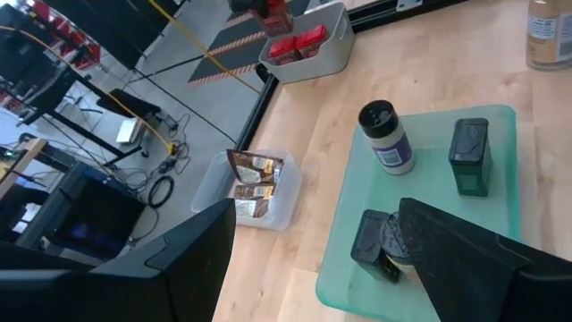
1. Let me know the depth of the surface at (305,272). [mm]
411 millimeters
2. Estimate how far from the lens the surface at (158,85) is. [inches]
154.5 inches
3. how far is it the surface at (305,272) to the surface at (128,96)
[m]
3.224 meters
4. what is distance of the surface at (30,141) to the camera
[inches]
86.1 inches
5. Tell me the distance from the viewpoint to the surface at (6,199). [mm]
2180 millimeters
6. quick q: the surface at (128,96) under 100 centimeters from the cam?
No
